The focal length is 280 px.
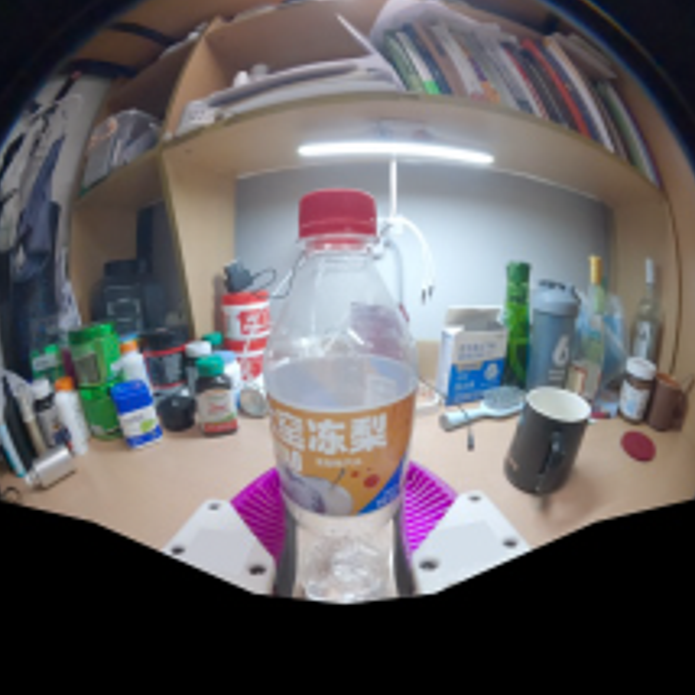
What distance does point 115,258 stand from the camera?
58.0cm

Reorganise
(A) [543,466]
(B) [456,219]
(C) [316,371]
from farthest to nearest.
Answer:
(B) [456,219] → (A) [543,466] → (C) [316,371]

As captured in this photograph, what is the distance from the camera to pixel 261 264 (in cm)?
69.4

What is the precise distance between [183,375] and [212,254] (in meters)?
0.267

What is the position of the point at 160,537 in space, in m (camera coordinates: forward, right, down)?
(0.179, -0.182, 0.186)

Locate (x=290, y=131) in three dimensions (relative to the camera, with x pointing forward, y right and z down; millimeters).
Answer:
(345, -90, -343)

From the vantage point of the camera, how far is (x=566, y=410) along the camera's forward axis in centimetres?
24.0

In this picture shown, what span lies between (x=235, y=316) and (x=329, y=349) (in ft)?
1.605

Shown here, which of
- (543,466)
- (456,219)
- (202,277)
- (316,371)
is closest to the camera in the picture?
(316,371)

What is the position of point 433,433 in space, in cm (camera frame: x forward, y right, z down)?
(39.5, 12.8, 12.8)

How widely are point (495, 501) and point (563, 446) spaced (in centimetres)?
9.6

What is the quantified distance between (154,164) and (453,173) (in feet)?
2.210

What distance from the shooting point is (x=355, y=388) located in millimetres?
80

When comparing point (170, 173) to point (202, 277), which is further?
point (202, 277)

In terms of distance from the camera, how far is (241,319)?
1.704 feet

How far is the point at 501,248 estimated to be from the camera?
606 mm

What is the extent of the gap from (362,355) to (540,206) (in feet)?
2.577

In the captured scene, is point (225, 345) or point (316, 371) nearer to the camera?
point (316, 371)

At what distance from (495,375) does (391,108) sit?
47.5cm

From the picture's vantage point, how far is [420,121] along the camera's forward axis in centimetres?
30.3

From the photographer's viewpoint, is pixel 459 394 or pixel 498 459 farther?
pixel 459 394

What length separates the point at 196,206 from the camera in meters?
0.458

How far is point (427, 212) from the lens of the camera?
0.618 metres
